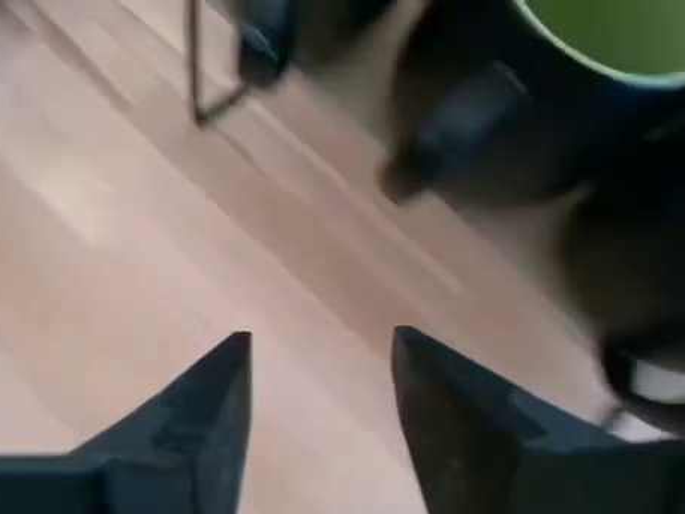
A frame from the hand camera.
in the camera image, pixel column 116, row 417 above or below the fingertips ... below
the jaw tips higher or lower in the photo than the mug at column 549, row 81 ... lower
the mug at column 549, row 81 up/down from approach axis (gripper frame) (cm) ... up: 5.8
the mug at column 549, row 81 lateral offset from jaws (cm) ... right: 7.3
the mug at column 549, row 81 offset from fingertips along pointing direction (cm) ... 6.3
